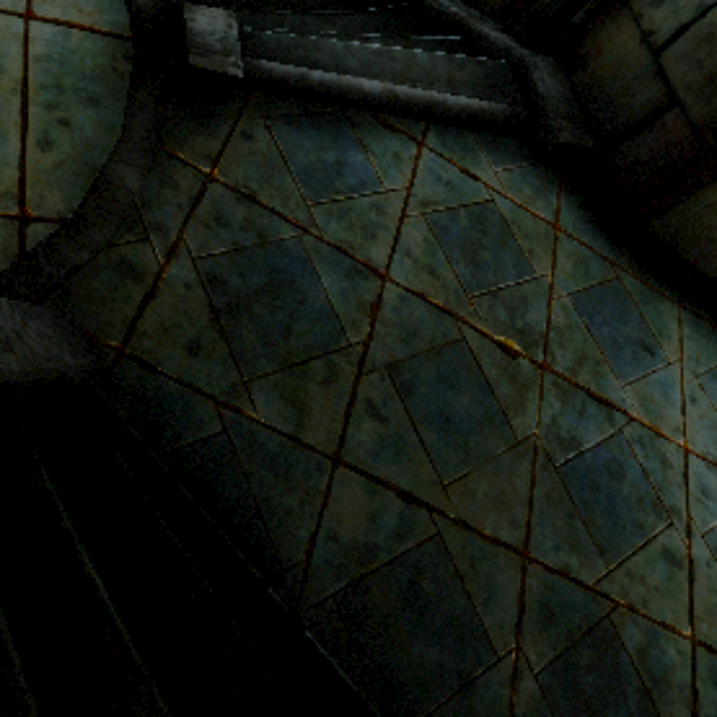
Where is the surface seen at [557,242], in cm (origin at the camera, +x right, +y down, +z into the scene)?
(112, -68, 463)

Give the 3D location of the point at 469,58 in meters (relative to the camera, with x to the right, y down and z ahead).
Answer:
(0.68, -1.84, 4.79)

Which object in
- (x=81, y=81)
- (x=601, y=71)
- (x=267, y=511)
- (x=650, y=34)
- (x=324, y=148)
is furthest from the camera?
(x=601, y=71)

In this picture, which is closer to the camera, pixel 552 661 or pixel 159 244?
pixel 159 244

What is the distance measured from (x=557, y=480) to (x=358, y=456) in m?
1.05

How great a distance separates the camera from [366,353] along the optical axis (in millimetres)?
3661

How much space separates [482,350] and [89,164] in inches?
78.2

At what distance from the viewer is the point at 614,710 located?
3656 mm

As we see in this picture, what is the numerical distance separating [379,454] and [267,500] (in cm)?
54

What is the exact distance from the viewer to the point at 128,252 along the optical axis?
10.6 ft

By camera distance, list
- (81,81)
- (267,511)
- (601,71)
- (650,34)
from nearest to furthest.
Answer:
(267,511)
(81,81)
(650,34)
(601,71)

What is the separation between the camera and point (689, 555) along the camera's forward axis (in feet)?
13.8

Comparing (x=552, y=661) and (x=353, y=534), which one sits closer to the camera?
(x=353, y=534)

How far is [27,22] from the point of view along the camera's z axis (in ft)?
11.0

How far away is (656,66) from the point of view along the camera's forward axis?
14.5 ft

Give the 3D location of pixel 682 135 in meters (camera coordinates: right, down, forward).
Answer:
(1.75, -1.22, 4.34)

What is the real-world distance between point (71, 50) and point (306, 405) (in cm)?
184

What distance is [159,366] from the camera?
10.3 feet

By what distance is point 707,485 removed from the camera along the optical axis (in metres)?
4.48

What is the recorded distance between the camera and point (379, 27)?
5215mm

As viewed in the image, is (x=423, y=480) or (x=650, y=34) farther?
(x=650, y=34)

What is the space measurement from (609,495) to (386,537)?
127 centimetres

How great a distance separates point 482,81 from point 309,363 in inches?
90.9
